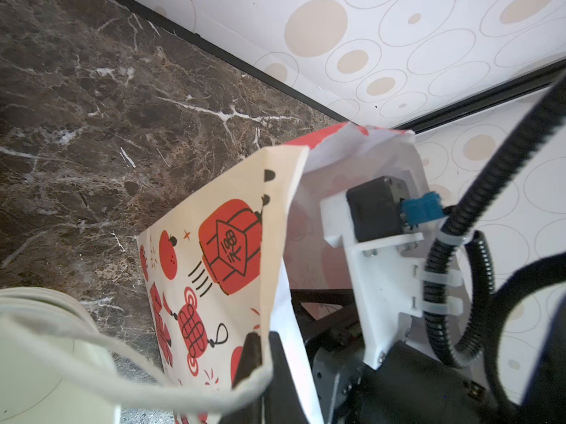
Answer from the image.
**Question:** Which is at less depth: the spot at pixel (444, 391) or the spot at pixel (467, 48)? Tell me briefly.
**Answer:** The spot at pixel (444, 391), it seems.

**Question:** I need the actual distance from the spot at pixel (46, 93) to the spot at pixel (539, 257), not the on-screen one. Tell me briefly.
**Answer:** 84.9 cm or so.

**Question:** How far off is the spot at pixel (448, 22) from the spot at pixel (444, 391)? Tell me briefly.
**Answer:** It's about 51.6 cm.

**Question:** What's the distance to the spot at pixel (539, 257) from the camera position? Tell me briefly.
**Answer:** Maybe 53.2 cm.

